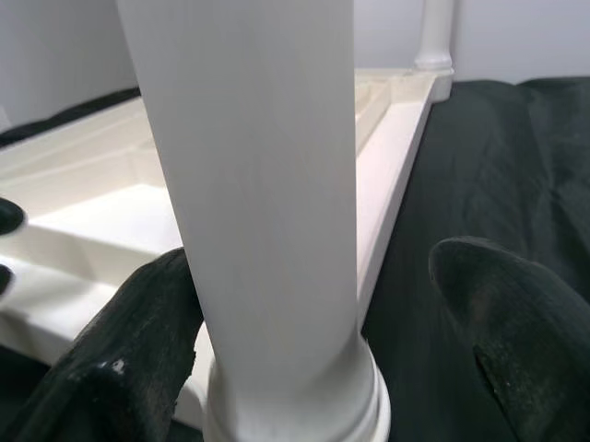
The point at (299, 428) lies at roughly 8 cm from the camera.
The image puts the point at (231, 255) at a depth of 7 cm.
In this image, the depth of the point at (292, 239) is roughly 7 cm.
